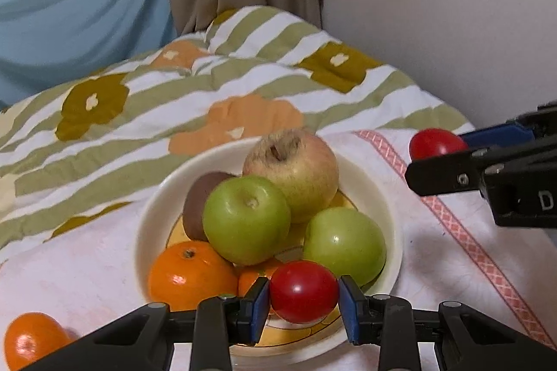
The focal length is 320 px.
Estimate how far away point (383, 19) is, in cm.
96.4
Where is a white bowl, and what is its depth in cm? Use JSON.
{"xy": [369, 197], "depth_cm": 25.7}
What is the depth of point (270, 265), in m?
0.20
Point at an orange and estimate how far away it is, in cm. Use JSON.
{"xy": [189, 273], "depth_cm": 18.2}
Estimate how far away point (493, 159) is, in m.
0.10
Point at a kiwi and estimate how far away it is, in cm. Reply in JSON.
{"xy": [203, 185], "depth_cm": 24.4}
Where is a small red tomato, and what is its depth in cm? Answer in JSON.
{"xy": [304, 290], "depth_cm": 13.8}
